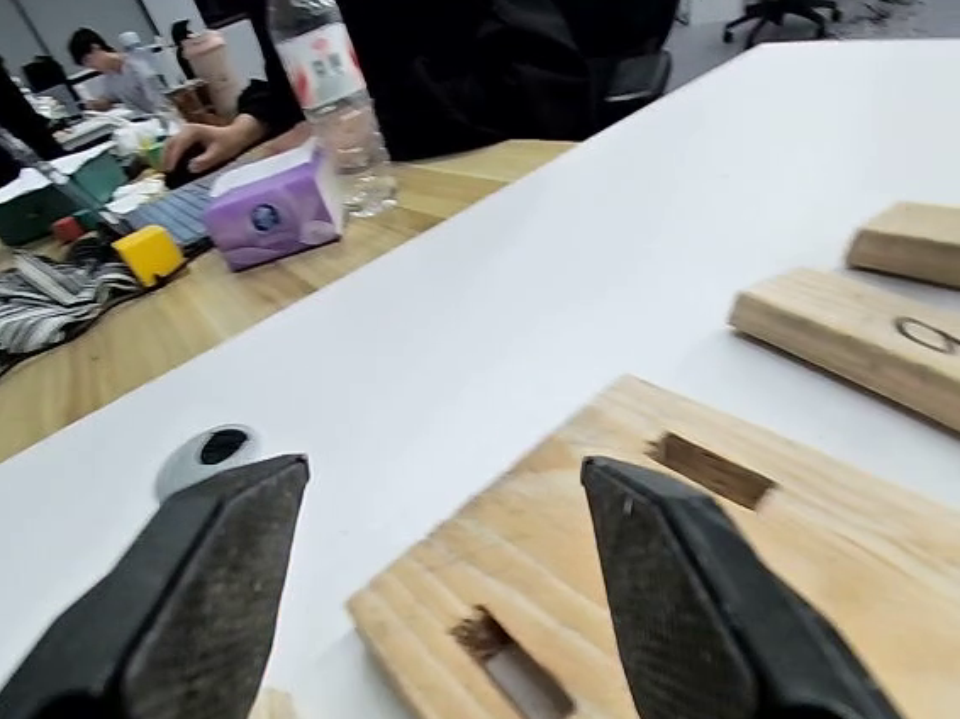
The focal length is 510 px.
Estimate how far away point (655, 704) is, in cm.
7.1
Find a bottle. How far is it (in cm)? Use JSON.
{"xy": [309, 34], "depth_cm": 44.9}
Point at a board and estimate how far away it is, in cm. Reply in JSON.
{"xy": [894, 345], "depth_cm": 18.4}
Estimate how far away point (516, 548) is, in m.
0.16
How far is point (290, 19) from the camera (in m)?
0.44
